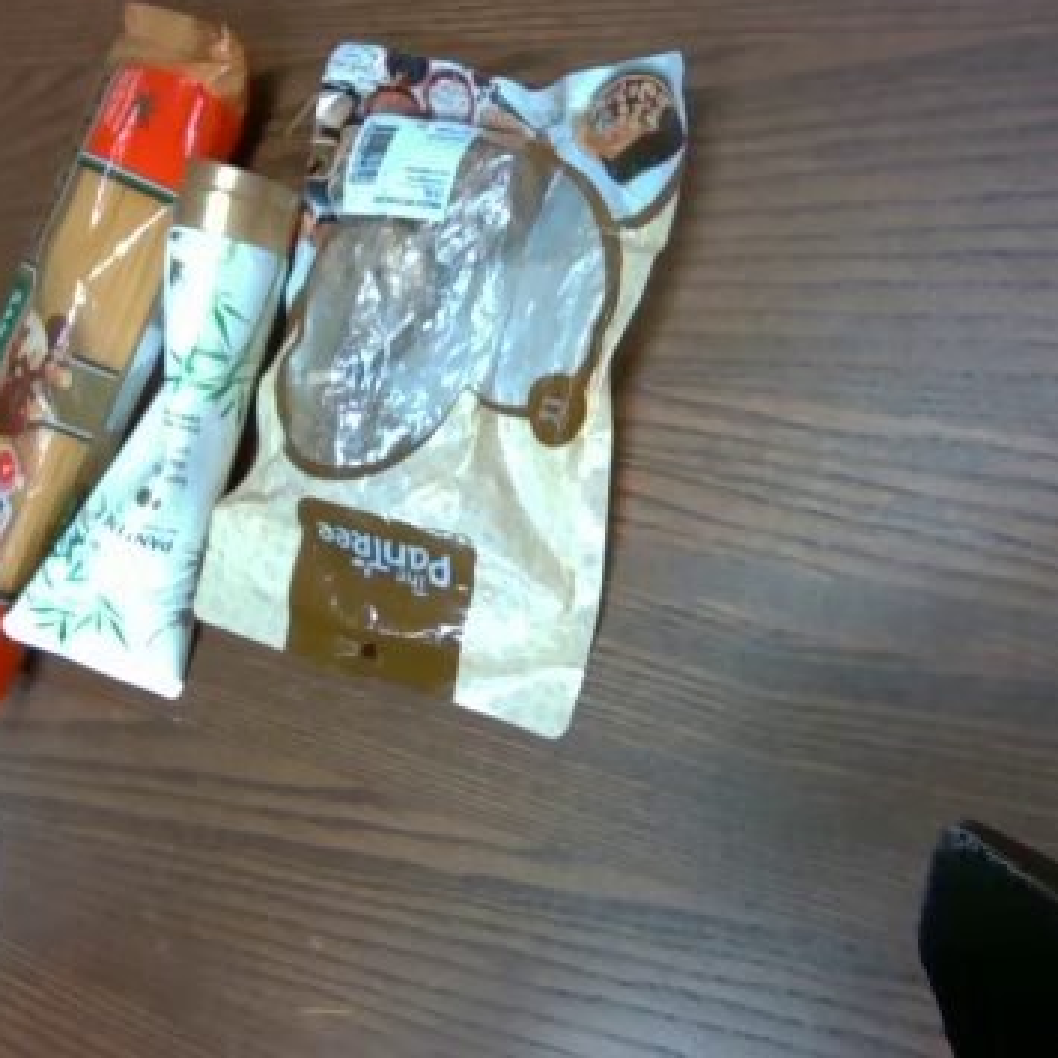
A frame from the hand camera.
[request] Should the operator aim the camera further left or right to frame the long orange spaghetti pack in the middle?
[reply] left
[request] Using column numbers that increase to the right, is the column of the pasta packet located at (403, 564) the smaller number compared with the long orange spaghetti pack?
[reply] no
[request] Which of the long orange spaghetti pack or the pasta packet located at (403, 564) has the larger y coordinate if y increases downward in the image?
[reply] the pasta packet
